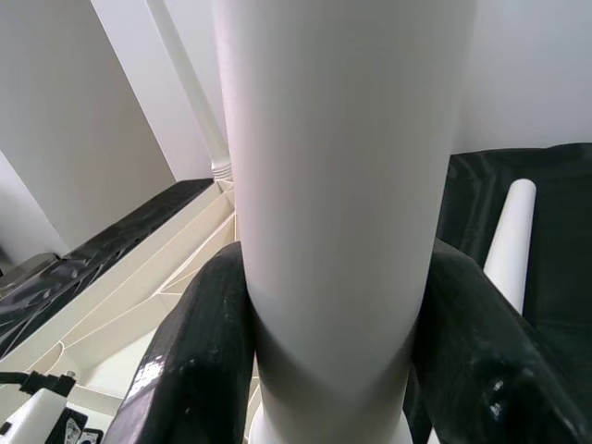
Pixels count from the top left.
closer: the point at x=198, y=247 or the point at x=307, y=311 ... point at x=307, y=311
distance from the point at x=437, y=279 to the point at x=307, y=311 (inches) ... 1.0
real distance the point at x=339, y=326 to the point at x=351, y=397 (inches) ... 0.7
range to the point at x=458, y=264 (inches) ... 2.7
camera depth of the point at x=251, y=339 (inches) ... 2.7
